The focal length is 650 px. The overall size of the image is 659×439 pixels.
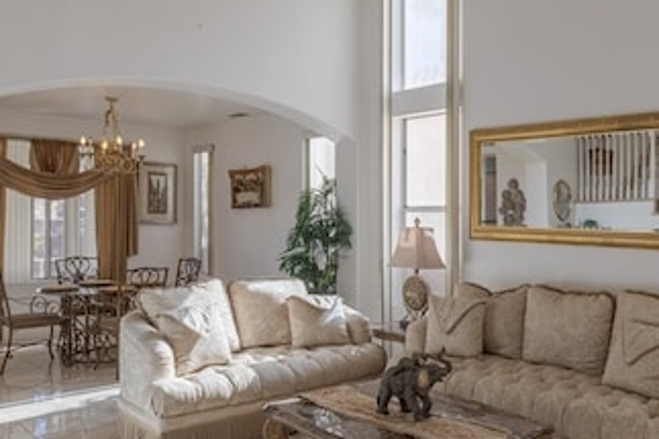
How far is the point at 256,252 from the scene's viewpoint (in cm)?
886

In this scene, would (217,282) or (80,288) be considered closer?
(217,282)

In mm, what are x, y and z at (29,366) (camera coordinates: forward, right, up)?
(7126, -2942, -1478)

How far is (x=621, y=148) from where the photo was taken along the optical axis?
4057 mm

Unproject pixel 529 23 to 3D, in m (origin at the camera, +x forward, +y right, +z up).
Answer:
(4.66, 1.51, 1.48)

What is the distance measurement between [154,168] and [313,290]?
15.5 feet

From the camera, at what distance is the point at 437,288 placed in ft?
18.2

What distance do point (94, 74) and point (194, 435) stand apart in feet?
8.50

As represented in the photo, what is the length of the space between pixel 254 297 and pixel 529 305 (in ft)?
6.87

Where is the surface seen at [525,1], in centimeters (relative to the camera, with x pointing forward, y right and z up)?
(469, 149, 165)

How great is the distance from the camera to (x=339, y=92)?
20.0 feet

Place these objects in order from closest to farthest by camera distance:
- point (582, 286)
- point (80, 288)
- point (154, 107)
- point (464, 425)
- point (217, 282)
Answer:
1. point (464, 425)
2. point (582, 286)
3. point (217, 282)
4. point (80, 288)
5. point (154, 107)

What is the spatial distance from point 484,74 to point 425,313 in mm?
1949

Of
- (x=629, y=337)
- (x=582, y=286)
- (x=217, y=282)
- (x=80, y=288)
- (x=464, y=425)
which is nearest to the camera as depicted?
(x=464, y=425)

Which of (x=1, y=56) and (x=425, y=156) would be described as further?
(x=425, y=156)

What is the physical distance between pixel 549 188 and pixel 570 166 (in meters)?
0.24

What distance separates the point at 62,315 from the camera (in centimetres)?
710

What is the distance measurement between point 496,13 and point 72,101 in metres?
5.37

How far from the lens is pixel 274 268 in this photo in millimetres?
8533

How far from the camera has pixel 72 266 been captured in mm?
9377

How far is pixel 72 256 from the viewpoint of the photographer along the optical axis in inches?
378

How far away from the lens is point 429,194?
565 cm

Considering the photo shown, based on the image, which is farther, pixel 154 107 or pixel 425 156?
pixel 154 107
